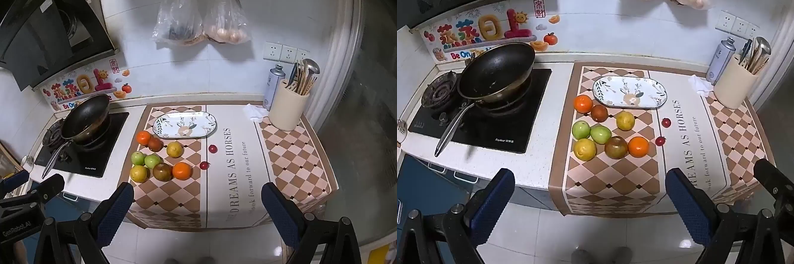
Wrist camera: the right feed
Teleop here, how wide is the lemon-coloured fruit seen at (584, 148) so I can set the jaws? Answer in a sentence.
The lemon-coloured fruit seen at (584, 148) measures 6.3 centimetres across.
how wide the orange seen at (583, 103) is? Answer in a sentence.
Measured across, the orange seen at (583, 103) comes to 6.3 centimetres.
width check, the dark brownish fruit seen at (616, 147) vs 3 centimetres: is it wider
Yes.
